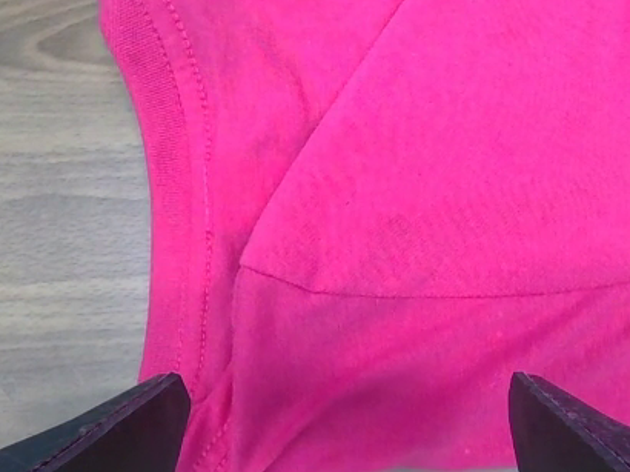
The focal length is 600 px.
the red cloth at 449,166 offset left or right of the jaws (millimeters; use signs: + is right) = 34
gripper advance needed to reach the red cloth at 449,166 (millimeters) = 91
